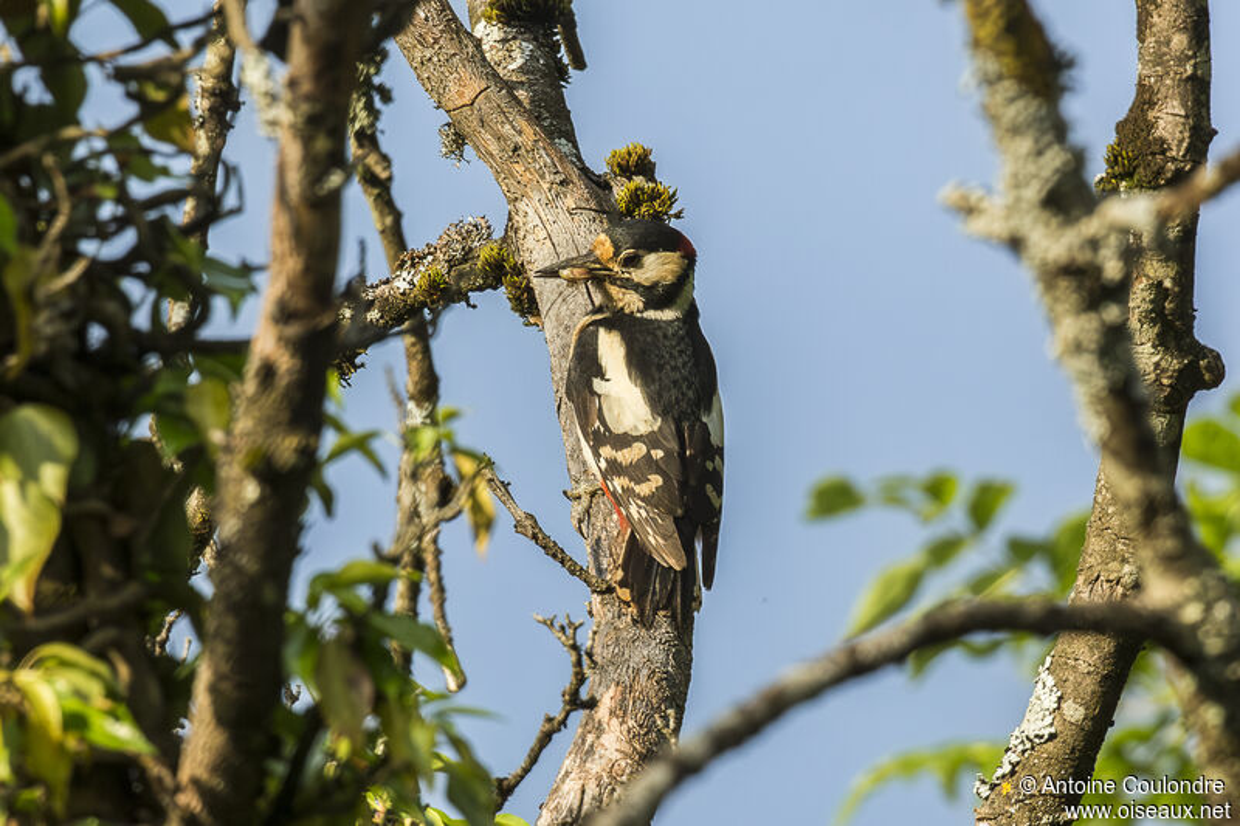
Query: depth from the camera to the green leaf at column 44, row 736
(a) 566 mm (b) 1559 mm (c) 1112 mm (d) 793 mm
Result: d
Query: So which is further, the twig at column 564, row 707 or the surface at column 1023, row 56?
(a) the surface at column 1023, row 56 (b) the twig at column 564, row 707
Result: b
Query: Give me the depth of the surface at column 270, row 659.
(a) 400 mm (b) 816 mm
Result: b
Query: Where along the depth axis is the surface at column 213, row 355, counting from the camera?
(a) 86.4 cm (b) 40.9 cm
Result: a
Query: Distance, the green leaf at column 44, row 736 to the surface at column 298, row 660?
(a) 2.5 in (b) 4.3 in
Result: b
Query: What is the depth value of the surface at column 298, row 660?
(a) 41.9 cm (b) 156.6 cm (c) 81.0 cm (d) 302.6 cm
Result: c
